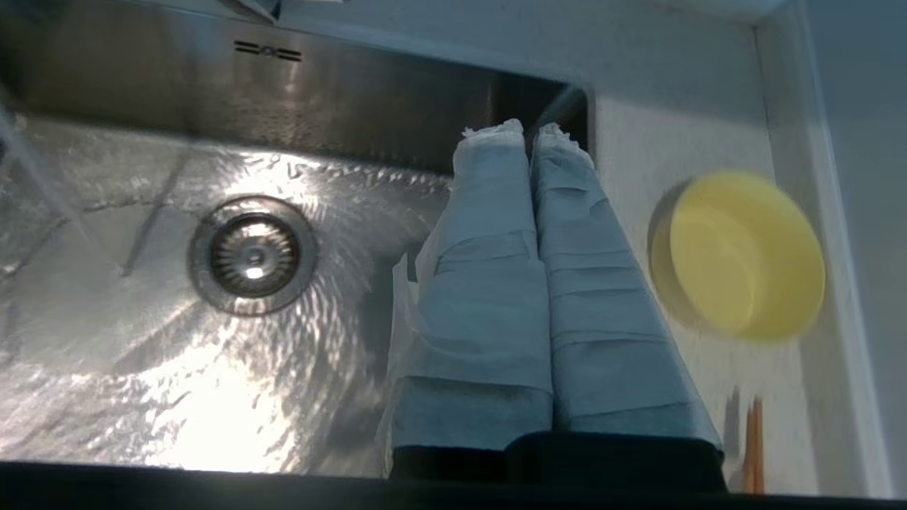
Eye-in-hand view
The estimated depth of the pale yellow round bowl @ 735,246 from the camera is 46.6 centimetres.
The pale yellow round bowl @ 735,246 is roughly 13.0 centimetres across.
